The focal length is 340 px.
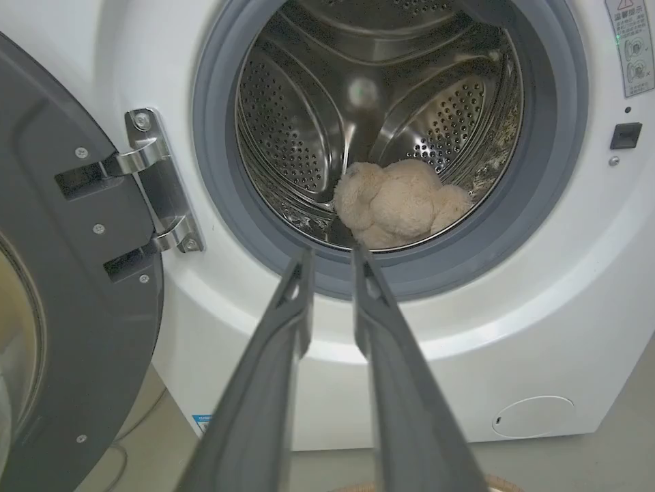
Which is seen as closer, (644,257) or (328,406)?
(644,257)

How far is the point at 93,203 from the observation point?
25.2 cm

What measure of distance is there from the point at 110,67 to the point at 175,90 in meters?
0.048

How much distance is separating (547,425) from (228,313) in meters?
0.480

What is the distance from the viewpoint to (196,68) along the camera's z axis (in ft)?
0.872

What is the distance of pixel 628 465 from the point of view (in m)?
0.467

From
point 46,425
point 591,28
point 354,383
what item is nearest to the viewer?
point 591,28

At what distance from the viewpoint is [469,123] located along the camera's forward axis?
0.619m

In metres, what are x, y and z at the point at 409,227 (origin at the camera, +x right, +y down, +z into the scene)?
(0.115, -0.025, 0.472)

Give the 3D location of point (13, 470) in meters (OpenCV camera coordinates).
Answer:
(-0.252, 0.181, 0.266)

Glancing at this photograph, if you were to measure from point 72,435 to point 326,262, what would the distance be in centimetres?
28.7

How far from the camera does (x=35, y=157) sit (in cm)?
22.0

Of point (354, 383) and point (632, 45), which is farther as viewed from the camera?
point (354, 383)

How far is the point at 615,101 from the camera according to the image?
0.257 meters

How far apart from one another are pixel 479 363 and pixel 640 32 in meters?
0.354

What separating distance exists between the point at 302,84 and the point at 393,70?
0.162m

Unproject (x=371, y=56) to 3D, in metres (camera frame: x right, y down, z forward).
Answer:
(0.074, -0.324, 0.560)

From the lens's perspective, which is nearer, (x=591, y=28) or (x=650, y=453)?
(x=591, y=28)

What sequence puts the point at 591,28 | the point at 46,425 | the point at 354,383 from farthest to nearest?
the point at 354,383 > the point at 46,425 > the point at 591,28

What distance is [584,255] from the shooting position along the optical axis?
333 mm

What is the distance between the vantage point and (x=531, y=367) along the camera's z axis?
404 mm

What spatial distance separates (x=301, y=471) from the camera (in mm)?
529

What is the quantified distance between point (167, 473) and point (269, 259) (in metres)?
0.458
